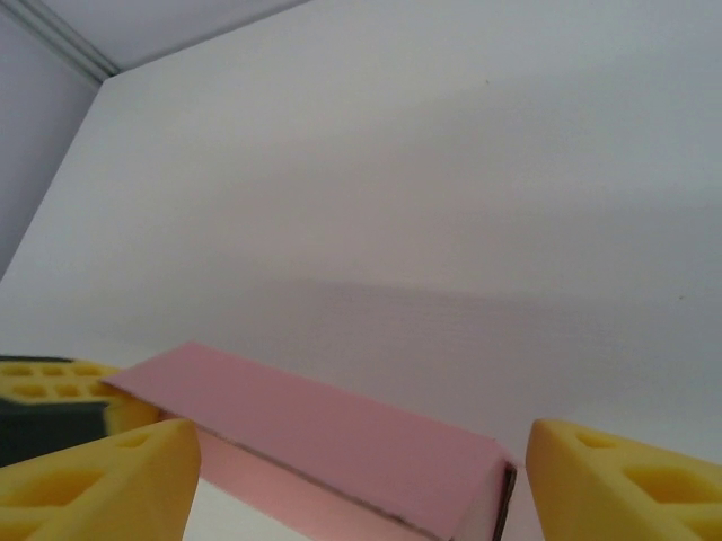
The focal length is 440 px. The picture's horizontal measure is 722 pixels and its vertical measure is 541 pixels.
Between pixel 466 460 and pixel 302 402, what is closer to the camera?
pixel 466 460

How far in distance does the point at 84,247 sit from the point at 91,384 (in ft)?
1.219

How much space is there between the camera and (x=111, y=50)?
2.176 ft

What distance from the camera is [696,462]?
0.236 ft

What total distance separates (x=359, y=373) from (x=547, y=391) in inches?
4.14

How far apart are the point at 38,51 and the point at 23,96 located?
0.071 metres

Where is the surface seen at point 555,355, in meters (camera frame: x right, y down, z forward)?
(0.096, 0.043, 0.219)

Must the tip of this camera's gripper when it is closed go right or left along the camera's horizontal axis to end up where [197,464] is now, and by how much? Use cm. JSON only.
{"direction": "left", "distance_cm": 3.7}

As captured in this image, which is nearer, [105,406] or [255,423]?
[255,423]

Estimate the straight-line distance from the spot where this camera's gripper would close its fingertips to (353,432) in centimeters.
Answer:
3.9

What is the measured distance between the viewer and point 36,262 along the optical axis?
0.521 metres

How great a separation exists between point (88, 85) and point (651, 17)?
28.62 inches

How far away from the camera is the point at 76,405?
15.6cm

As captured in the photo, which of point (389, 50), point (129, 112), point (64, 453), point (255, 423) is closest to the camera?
point (64, 453)

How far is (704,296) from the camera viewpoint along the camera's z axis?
0.655 feet

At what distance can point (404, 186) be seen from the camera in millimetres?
308

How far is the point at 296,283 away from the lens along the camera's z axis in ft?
1.038

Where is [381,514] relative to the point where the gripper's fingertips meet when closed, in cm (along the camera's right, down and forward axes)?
(0.3, 2.2, 1.0)

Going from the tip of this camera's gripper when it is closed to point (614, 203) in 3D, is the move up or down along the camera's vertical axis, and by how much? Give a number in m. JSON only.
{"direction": "up", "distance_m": 0.071}

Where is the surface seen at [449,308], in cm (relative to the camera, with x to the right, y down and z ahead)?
(5.0, 2.2, 25.5)

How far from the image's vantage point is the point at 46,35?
0.615 meters

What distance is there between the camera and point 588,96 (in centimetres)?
27.0

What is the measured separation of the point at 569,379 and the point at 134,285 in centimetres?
37.1

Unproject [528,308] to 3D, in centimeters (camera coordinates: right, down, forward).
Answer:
(8.8, 2.0, 23.4)

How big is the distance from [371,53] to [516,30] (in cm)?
12.5

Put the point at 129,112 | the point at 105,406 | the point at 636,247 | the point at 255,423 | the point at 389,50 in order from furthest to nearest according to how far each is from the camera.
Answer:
the point at 129,112
the point at 389,50
the point at 636,247
the point at 105,406
the point at 255,423

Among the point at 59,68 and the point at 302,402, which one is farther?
the point at 59,68
